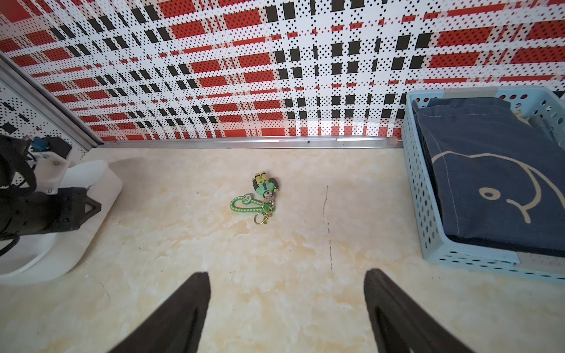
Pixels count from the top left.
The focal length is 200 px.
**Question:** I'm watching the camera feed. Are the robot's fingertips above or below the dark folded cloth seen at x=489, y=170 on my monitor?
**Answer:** below

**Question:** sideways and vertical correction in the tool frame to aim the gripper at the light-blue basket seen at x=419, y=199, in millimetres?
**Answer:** 210 millimetres to the right; 83 millimetres down

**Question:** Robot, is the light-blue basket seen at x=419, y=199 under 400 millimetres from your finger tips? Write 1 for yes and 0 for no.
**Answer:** 1

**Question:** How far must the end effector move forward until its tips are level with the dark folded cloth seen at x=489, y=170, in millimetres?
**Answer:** 169 millimetres

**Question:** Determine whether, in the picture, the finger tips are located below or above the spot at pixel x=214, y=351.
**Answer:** above

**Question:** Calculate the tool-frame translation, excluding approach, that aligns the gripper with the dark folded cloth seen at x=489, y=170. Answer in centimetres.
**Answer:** 26.3 centimetres to the right; 2.2 centimetres down

